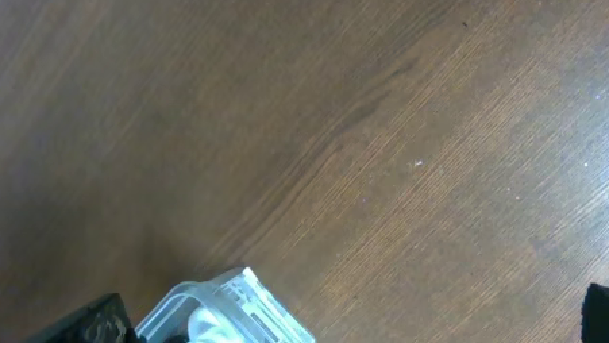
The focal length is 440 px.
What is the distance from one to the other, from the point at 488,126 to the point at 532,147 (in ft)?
0.13

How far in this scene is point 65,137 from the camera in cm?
47.8

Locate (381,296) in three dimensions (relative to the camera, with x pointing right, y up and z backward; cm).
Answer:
(7.0, -11.2, -39.2)

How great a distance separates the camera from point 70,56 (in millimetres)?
471

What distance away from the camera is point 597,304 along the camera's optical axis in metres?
0.08

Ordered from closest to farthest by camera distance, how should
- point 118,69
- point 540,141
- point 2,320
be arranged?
1. point 540,141
2. point 118,69
3. point 2,320

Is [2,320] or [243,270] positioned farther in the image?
[2,320]

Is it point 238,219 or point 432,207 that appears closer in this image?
point 432,207

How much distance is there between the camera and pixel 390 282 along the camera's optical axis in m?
0.39

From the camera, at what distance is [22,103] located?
492mm

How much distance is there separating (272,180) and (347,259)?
0.332 ft

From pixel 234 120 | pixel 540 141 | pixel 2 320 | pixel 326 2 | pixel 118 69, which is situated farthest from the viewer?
pixel 2 320

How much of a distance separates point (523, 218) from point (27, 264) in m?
0.51

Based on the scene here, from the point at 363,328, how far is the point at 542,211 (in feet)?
0.61

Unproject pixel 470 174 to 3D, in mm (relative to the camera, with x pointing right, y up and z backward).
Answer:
(142, -3, -363)

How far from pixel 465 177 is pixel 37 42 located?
46.0 cm

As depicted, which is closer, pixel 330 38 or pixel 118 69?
pixel 330 38

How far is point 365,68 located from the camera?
383mm

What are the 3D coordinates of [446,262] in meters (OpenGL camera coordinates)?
(0.123, -0.079, -0.373)

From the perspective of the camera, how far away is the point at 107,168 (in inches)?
18.33

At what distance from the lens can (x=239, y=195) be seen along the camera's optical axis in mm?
424

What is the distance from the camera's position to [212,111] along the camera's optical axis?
1.403ft

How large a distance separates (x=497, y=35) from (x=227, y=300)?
0.31m
